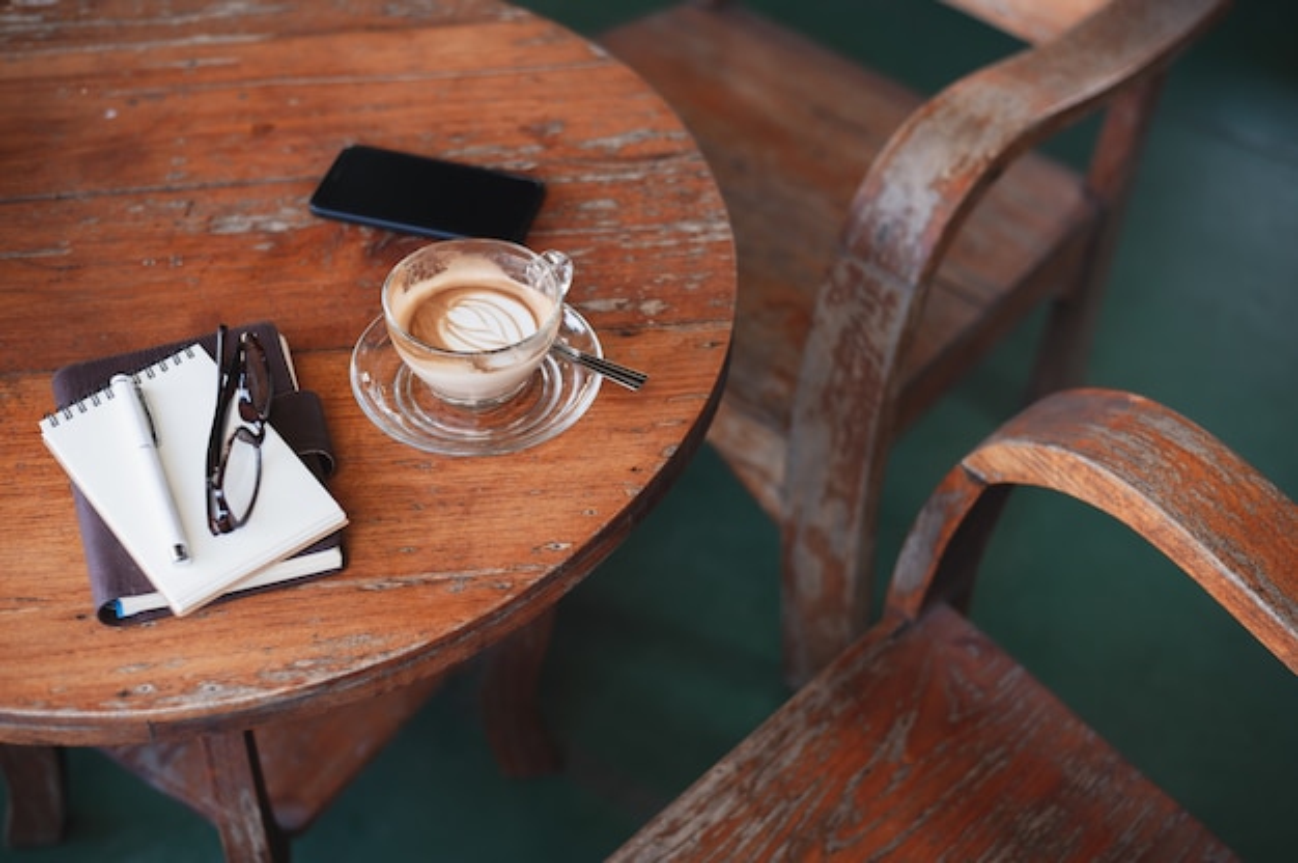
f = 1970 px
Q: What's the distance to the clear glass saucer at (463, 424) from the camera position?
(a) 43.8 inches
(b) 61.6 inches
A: a
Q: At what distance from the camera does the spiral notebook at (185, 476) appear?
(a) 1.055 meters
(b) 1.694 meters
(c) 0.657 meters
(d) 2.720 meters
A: a
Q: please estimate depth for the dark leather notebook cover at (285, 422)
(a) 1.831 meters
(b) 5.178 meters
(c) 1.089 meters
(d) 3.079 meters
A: c
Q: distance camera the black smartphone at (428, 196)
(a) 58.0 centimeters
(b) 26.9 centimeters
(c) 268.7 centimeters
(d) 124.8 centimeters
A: d
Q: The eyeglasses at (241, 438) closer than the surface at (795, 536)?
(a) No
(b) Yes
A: b
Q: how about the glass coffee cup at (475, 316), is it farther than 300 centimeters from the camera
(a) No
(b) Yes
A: a
